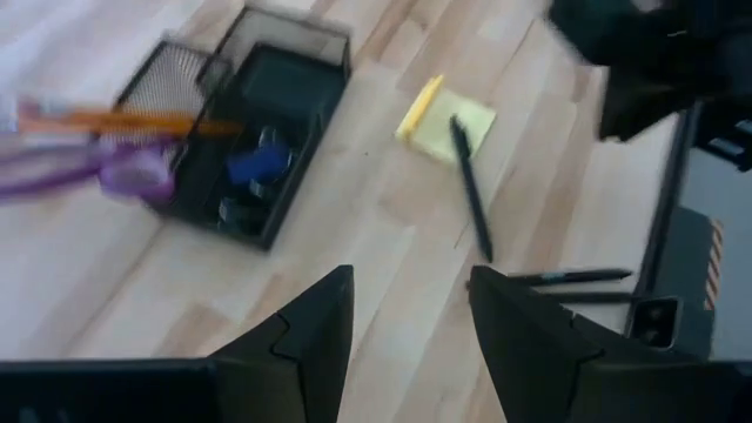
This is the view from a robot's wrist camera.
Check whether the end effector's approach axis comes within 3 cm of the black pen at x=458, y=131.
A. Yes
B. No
B

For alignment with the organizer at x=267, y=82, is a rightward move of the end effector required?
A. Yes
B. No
B

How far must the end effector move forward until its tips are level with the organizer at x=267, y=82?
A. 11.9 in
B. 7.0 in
A

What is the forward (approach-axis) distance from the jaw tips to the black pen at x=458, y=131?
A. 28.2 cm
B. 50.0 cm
A

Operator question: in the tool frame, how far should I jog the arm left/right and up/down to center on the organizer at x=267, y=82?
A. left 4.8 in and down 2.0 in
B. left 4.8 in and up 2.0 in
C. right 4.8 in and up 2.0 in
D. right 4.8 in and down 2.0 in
B

